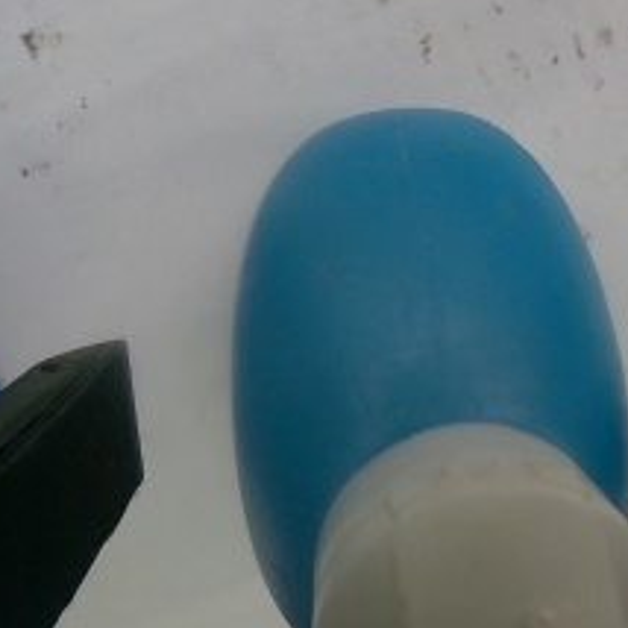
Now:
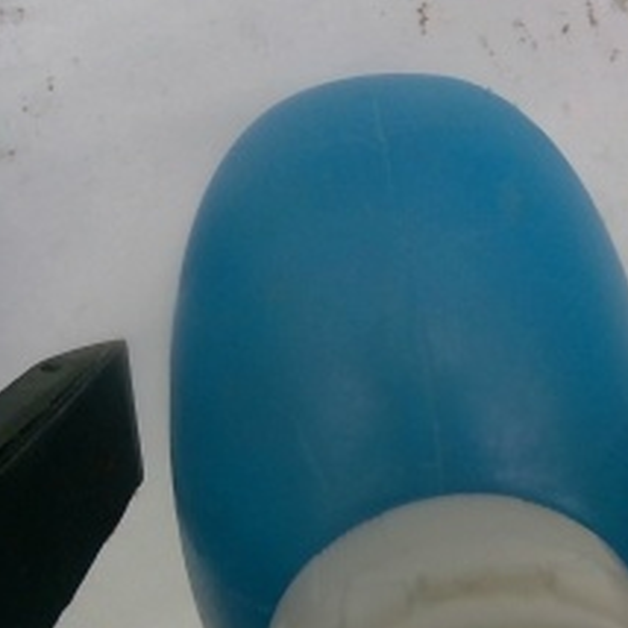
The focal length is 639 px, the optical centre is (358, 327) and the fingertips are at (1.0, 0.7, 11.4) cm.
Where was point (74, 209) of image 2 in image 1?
[103, 218]
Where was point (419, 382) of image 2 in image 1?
[437, 345]
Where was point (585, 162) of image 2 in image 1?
[572, 181]
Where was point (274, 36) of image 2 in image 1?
[290, 63]
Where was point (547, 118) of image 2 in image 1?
[539, 140]
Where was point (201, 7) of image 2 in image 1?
[223, 35]
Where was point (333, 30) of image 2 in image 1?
[344, 58]
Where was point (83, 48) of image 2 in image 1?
[115, 71]
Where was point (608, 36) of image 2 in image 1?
[594, 67]
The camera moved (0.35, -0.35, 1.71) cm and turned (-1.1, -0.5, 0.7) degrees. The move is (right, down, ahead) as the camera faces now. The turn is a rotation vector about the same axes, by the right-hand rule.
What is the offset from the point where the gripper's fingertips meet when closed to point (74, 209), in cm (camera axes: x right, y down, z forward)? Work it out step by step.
Same point in image 1: (103, 218)
Lens distortion: small
Without the rotation = (103, 218) rotated by (1.1, 0.5, -0.7) degrees = (107, 209)
Shift in x = 107 - 74 = 33 px
Pixels from centre = 107 - 358 = -251 px
Depth = (focal length * move right - pixels from centre * move ahead) / shift = (639 * 0.35 - (-251) * 1.71) / 33 = (223.65 - (-429.21)) / 33 = 652.86 / 33 = 19.8 cm
Right of the camera = (x - centre x) * depth / focal length = (74 - 358) * 19.8 / 639 = -8.8 cm
Down from the camera = (y - centre y) * depth / focal length = (209 - 327) * 19.8 / 639 = -3.7 cm
Offset = (right, down, depth) - fingertips = (-8.8, -3.7, 19.8) - (1.0, 0.7, 11.4) = (-9.8, -4.4, 8.4) cm
Between the fingers? no
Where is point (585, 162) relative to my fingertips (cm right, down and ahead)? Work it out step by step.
Same point in image 1: (572, 181)
Lens distortion: small
Without the rotation = (572, 181) rotated by (1.1, 0.5, -0.7) degrees = (577, 165)
Shift in x = 577 - 585 = -8 px, too small to triangulate
Estimated depth ~ 21.3 cm
Right of the camera = (x - centre x) * depth / focal length = (585 - 358) * 21.3 / 639 = 7.6 cm
Down from the camera = (y - centre y) * depth / focal length = (162 - 327) * 21.3 / 639 = -5.5 cm
Offset = (right, down, depth) - fingertips = (7.6, -5.5, 21.3) - (1.0, 0.7, 11.4) = (6.6, -6.2, 9.9) cm
Between the fingers? no
